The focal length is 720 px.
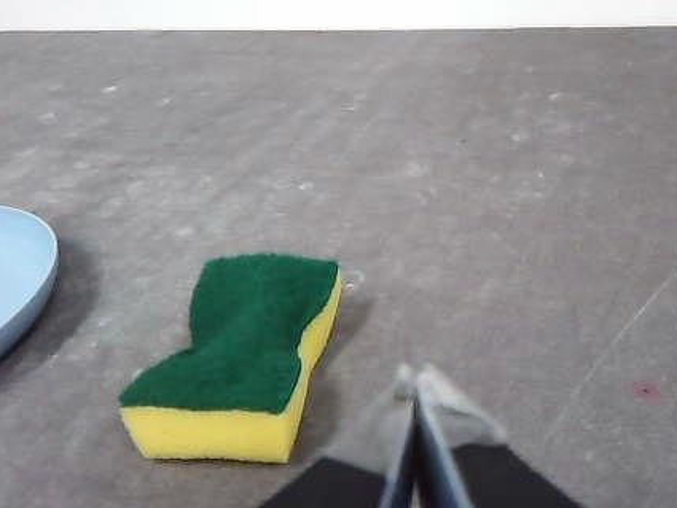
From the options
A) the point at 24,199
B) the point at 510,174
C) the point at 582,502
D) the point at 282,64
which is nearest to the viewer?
the point at 582,502

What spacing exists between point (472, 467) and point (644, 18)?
28.69 inches

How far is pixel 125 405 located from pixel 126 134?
38.4 centimetres

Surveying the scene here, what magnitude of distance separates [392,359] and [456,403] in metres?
0.214

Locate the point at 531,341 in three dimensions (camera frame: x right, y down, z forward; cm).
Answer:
(8.9, 4.1, 32.4)

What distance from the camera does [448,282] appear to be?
37.4 cm

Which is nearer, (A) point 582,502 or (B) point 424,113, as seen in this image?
(A) point 582,502

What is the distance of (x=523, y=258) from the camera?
38.1 centimetres

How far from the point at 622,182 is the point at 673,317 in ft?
0.457

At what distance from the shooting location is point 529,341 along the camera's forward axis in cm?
32.4

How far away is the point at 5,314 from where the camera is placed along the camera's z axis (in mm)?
395

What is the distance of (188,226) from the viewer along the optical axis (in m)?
0.465

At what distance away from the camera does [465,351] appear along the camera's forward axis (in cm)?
32.6

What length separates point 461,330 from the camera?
339 mm

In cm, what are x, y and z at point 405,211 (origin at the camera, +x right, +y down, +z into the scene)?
(4.1, -2.7, 44.4)

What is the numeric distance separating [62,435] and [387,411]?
24.8cm

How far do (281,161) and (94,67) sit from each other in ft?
1.192

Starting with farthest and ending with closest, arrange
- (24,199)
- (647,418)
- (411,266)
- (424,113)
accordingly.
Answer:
(424,113) > (24,199) > (411,266) > (647,418)

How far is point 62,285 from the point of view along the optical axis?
0.424 m

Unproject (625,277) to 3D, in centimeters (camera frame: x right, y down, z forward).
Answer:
(14.6, 1.2, 35.3)

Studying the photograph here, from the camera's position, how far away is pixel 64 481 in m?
0.297

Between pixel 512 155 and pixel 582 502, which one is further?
pixel 512 155

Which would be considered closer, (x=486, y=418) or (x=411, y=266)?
(x=486, y=418)
